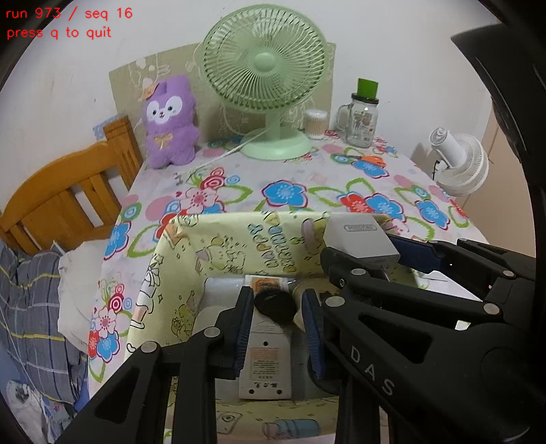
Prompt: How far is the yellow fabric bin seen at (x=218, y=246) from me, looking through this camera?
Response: approx. 186 mm

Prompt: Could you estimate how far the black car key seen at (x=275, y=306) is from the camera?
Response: approx. 181 mm

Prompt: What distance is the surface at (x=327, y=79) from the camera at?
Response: approx. 448 mm

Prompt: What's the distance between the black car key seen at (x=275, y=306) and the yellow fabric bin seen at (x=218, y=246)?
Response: approx. 74 mm

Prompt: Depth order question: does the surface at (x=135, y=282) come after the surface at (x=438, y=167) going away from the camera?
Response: no

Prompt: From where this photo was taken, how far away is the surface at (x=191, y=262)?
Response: approx. 186 mm

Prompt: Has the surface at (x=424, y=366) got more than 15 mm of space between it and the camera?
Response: yes

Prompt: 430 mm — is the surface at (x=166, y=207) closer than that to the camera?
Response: yes

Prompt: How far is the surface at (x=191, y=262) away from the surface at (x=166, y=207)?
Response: approx. 194 mm

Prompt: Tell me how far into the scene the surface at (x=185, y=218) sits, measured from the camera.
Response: approx. 165 mm

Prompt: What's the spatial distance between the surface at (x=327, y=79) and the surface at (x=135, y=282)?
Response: approx. 640 mm

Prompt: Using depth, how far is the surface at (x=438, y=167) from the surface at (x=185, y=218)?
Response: approx. 850 mm

